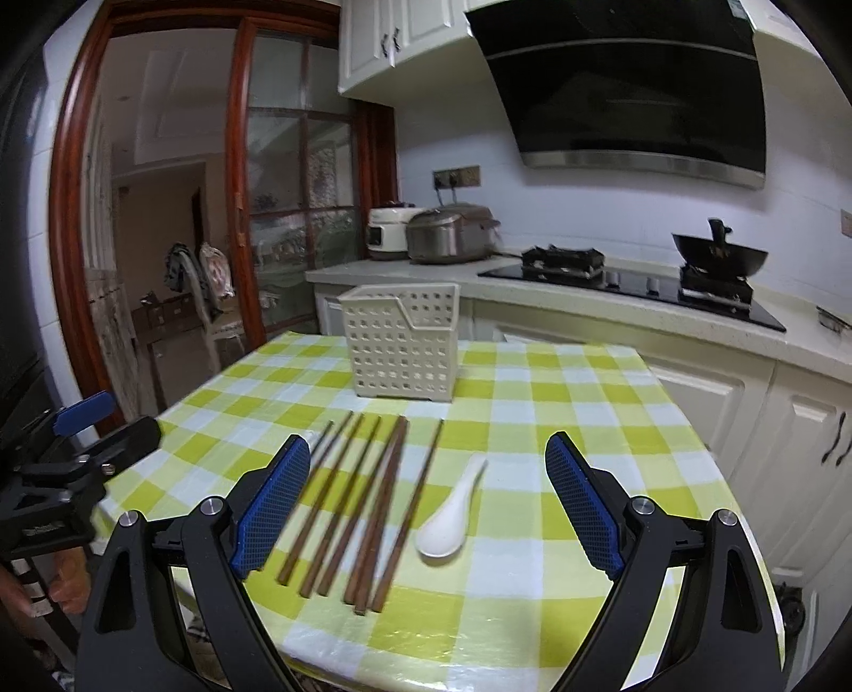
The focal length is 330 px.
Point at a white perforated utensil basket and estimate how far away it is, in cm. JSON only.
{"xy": [400, 328], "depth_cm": 41.5}
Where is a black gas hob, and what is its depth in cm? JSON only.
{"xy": [655, 282], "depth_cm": 58.4}
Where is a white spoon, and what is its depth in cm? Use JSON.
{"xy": [442, 534], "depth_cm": 22.9}
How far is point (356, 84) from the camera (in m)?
1.042
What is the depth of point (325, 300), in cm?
126.1
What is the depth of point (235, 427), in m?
0.398
